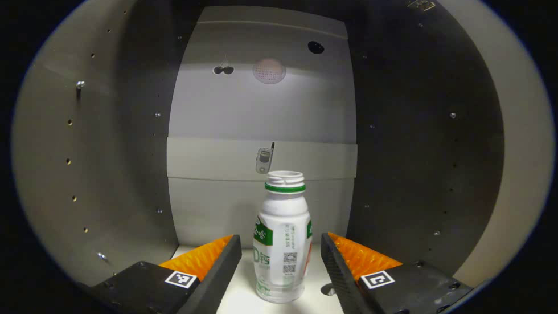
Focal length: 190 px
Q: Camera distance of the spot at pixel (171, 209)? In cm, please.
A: 27.9
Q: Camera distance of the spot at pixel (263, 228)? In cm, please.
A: 16.4
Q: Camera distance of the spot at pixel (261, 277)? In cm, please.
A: 17.3
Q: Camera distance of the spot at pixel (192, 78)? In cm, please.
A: 28.0
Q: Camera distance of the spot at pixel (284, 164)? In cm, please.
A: 31.1
